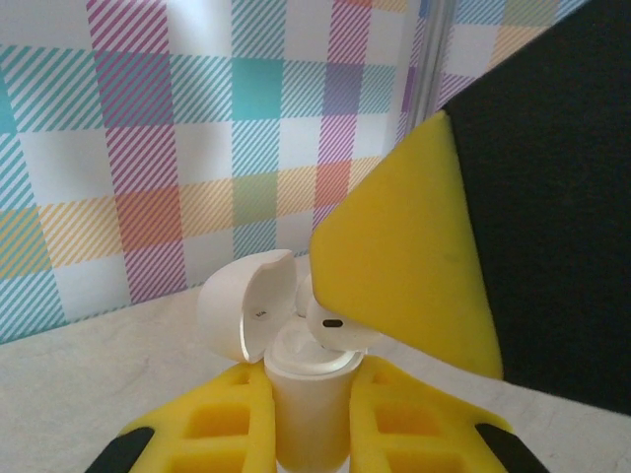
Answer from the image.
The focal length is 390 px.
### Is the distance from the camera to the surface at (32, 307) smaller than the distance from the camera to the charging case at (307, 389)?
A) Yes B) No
B

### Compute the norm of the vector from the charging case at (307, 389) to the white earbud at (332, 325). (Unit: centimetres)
1.3 cm

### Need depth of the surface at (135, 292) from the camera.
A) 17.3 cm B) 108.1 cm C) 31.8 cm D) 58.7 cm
D

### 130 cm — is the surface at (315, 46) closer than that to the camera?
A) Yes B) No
A

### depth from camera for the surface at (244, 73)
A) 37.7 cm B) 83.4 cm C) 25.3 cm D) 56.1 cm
D

